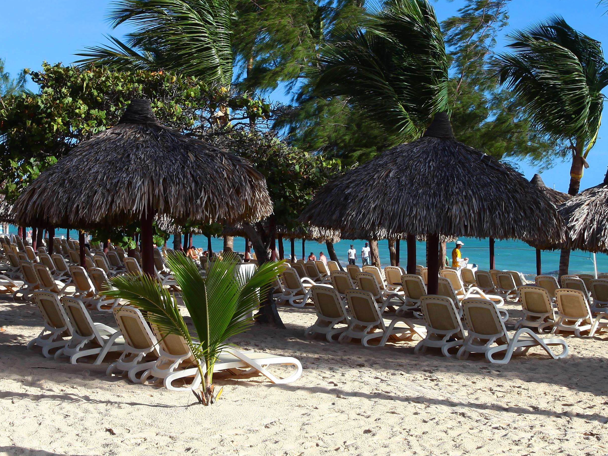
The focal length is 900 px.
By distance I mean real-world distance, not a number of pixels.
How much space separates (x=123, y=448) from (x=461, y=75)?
59.6ft

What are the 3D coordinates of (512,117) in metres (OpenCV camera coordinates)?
(4.92, -2.65, 21.94)

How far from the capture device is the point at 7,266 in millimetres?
23149

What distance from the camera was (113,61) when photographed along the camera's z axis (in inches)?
674

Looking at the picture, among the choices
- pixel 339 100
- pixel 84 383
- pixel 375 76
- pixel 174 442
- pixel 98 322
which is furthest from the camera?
pixel 339 100

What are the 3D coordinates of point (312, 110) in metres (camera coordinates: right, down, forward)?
(0.17, -2.72, 20.94)

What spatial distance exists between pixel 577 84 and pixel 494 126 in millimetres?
2927

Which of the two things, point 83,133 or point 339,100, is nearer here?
point 83,133

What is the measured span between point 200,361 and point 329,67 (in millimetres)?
11684

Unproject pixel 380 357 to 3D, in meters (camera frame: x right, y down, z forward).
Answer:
(0.83, 1.42, 10.03)

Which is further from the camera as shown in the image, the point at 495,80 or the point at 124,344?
the point at 495,80

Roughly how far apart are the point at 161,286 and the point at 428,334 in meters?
4.19

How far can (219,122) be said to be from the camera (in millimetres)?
13812

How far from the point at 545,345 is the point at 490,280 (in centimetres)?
795

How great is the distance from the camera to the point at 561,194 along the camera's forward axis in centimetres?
1858

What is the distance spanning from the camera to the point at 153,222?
15.0 m

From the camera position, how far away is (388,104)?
17.3 metres

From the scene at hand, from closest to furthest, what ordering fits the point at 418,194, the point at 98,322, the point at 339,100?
the point at 98,322
the point at 418,194
the point at 339,100

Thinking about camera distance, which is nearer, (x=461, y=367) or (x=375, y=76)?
(x=461, y=367)

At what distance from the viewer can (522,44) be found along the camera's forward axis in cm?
1969

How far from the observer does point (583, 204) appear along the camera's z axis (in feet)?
48.1

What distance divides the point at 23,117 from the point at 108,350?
566cm

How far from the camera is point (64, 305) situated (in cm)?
888
